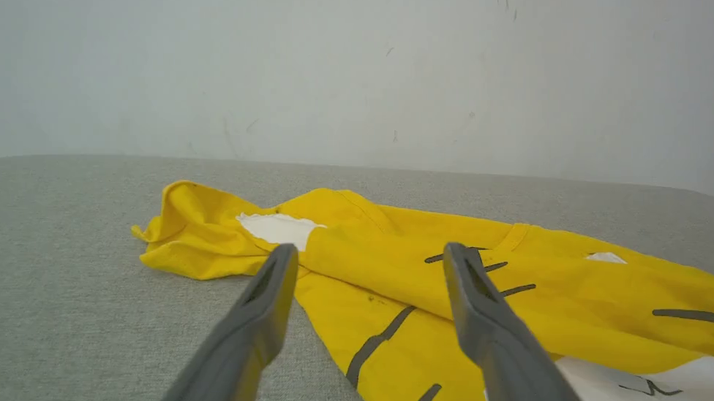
Find which of the pale wall @ x=386, y=43 and the surface at x=69, y=377 lies farther from the camera. Tell me briefly.
Answer:
The farther one is the pale wall @ x=386, y=43.
Let me know whether the surface at x=215, y=281 is farther from the camera than 6 inches. Write 1 for yes and 0 for no.
Answer:
1
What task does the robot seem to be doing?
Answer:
Probably handling or folding fabric
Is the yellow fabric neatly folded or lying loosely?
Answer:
It is lying loosely and looks rumpled.
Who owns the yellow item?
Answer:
The photo can't show who owns it.
In this picture, how far from the camera is the surface at x=194, y=77? (Unit: inches) Roughly is fine. Tell me briefly.
Answer:
Its depth is about 21 inches.
